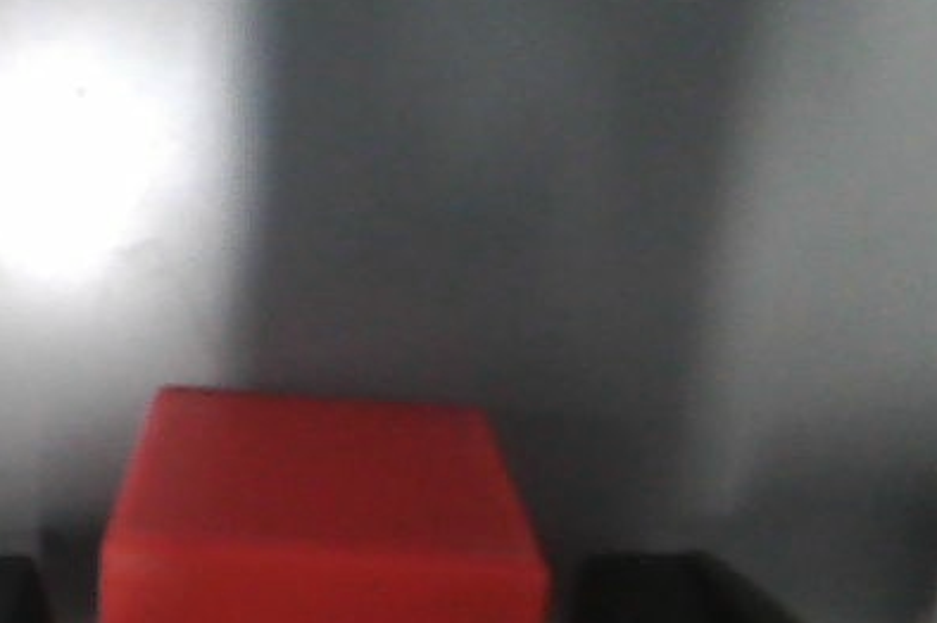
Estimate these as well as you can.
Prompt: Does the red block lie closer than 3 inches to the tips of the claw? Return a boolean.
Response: True

